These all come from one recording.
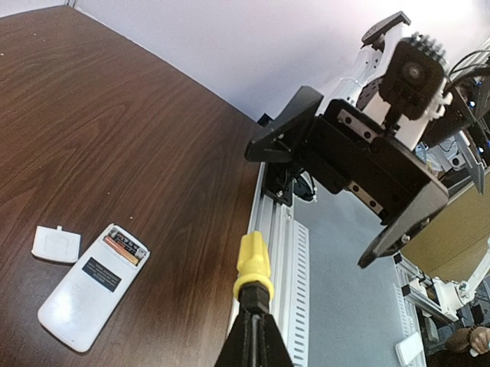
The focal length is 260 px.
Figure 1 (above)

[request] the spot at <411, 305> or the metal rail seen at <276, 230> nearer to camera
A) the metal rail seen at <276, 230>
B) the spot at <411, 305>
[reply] A
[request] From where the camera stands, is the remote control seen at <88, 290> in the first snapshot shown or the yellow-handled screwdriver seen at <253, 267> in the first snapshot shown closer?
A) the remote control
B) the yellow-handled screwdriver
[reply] B
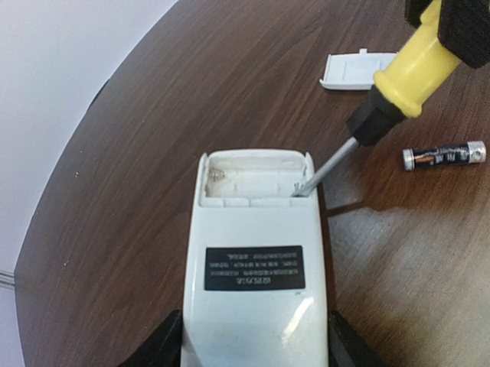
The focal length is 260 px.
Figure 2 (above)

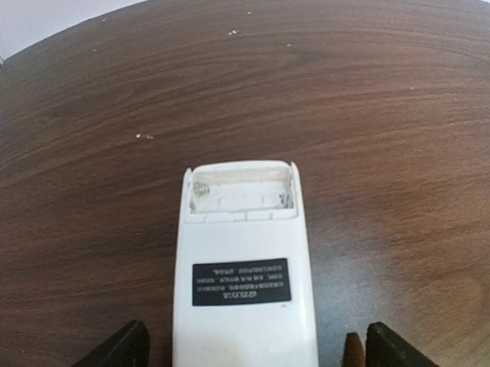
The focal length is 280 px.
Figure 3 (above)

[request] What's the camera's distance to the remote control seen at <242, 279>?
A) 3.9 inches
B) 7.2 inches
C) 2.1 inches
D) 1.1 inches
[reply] A
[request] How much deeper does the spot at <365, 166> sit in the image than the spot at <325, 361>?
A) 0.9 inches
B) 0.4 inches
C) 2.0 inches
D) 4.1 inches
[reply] C
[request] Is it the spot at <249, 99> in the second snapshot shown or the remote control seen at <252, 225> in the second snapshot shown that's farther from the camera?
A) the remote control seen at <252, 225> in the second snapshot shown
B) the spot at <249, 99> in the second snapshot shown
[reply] B
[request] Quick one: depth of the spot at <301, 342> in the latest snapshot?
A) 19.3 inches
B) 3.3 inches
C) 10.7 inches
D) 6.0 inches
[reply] B
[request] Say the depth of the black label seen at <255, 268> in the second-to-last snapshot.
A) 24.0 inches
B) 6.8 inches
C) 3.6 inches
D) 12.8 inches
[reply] C
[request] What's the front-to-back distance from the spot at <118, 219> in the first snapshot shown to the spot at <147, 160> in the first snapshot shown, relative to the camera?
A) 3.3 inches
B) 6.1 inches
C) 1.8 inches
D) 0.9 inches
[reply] A
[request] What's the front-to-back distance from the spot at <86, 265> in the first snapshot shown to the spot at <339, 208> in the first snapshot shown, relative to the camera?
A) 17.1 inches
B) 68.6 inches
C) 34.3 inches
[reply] A
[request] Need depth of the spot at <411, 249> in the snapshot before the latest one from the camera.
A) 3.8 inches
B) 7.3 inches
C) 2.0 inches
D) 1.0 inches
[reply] A
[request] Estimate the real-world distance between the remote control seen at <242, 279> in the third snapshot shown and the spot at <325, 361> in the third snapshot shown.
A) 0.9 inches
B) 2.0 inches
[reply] B
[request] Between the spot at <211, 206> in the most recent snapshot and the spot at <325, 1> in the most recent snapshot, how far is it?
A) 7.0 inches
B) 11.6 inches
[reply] B
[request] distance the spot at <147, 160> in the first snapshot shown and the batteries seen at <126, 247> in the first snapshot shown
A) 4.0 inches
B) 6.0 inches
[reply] B
